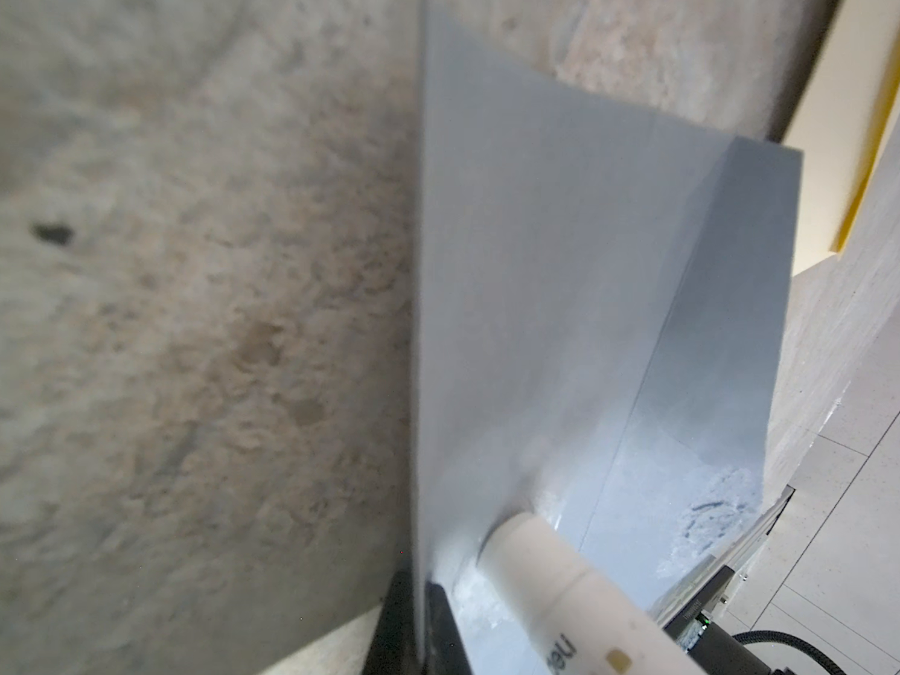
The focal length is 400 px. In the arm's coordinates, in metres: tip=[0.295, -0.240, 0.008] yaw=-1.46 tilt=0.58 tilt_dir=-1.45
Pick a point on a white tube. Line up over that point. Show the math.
White tube: at (612, 656)
Going straight down, the gripper lands at: (396, 587)
Error right in the image ~ 0.030 m
Error up in the image ~ -0.002 m
Image right, in the arm's axes = (cos(yaw), sin(yaw)) = (cos(-1.46), sin(-1.46)) = (0.111, -0.994)
Image up, in the arm's axes = (-sin(yaw), cos(yaw)) = (0.994, 0.111)
Move = error right * image right + error up * image up = 0.030 * (0.111, -0.994) + (-0.002) * (0.994, 0.111) = (0.001, -0.030) m
New position = tip + move = (0.295, -0.240) + (0.001, -0.030) = (0.296, -0.270) m
Distance to move = sqrt(0.001**2 + (-0.030)**2) = 0.030 m
Already lined up (within 0.02 m)? 0.030 >= 0.02, so no
